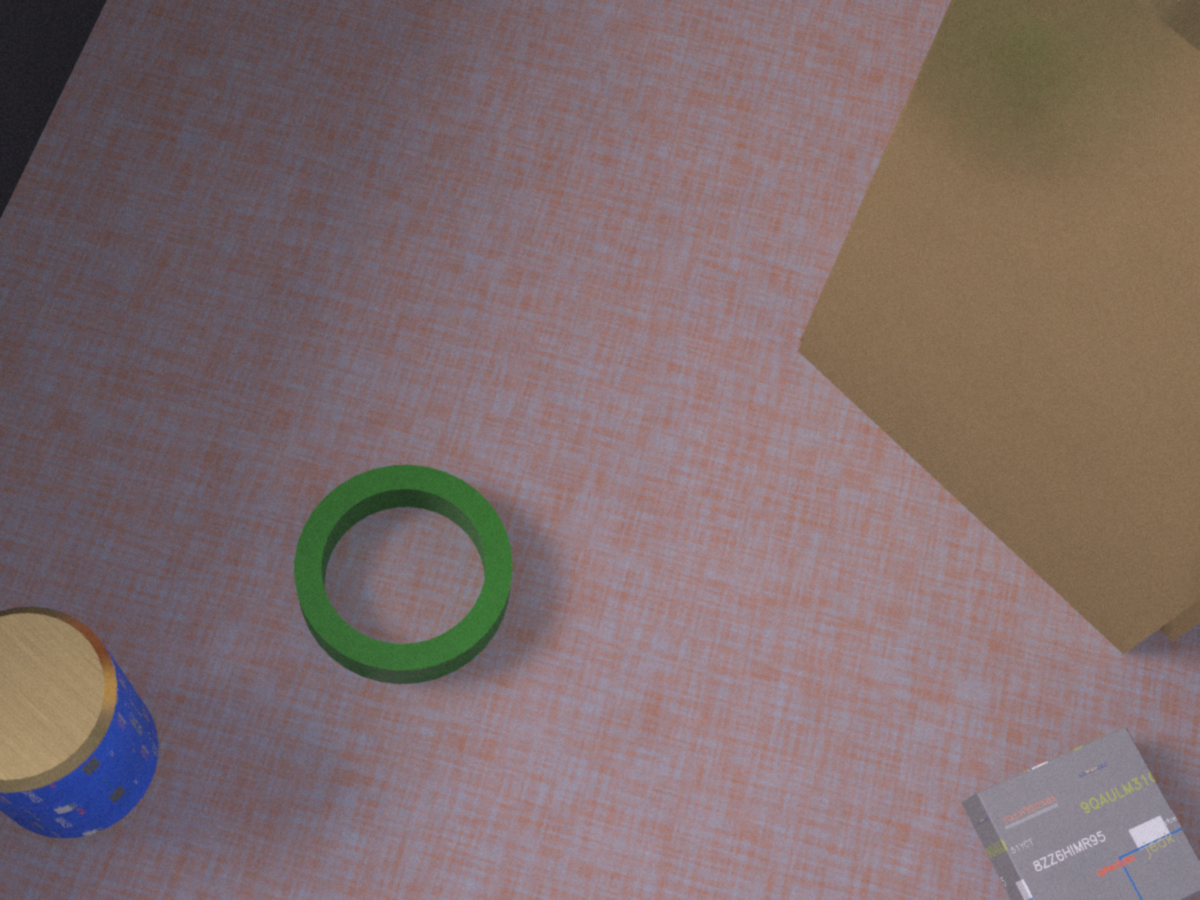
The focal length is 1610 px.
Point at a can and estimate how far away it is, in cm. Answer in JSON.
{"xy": [68, 728], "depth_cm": 62.1}
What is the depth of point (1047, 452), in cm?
72.5
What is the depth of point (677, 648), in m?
0.770
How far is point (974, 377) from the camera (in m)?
0.731
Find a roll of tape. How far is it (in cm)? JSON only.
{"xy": [373, 500], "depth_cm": 76.8}
